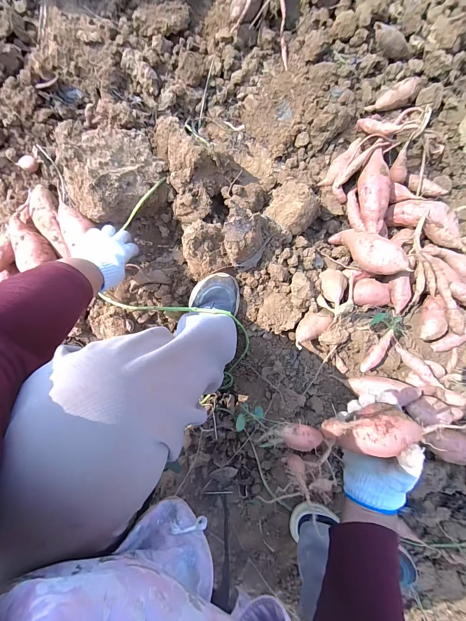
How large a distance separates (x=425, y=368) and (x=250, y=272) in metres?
0.416

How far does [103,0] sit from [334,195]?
0.740m

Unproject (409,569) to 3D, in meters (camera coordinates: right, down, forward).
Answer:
(0.363, 0.533, 0.577)

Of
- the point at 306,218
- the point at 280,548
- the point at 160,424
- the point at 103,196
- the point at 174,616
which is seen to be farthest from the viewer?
the point at 280,548

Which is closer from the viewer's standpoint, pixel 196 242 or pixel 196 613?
pixel 196 613

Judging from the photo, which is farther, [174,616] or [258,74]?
[258,74]

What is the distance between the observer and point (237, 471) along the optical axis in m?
0.662

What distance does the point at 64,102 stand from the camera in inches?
25.58

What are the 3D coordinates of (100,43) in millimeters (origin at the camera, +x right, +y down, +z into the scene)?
(-302, -609, 639)

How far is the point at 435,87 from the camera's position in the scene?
0.649m

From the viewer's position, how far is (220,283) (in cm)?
55.8

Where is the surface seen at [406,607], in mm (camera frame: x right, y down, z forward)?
(412, 703, 665)

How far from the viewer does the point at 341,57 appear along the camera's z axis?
0.676m

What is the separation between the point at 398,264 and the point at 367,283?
0.072 metres

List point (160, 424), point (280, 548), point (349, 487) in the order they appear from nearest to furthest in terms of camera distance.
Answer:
1. point (160, 424)
2. point (349, 487)
3. point (280, 548)

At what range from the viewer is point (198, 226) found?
1.783ft

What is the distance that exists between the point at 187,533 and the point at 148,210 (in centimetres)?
56.1

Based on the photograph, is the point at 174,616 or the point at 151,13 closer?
the point at 174,616

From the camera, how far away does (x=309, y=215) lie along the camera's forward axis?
57.6cm

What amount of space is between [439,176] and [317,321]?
531 mm

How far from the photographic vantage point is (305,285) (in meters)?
0.555

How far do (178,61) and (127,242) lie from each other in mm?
507

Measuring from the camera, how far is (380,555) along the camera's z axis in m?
0.345
